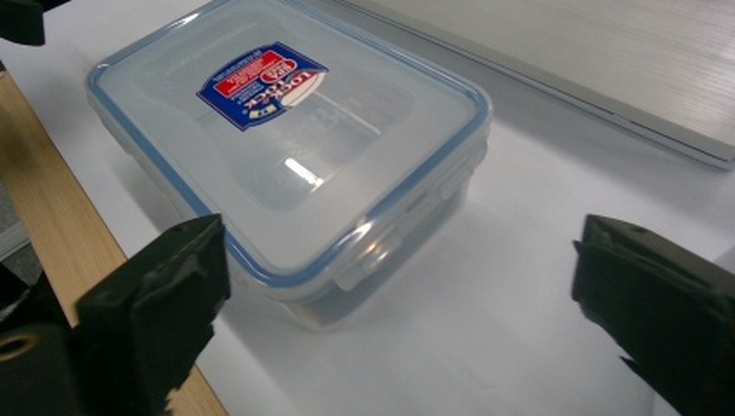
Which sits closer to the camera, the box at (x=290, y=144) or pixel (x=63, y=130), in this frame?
box at (x=290, y=144)
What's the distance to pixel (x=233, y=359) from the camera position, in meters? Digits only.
0.180
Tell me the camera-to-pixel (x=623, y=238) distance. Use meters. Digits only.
0.076
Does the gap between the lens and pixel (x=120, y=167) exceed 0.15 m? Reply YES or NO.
YES
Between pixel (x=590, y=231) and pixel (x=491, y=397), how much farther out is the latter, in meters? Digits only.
0.073
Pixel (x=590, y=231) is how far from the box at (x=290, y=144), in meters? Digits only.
0.113
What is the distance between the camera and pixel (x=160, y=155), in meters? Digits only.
0.163
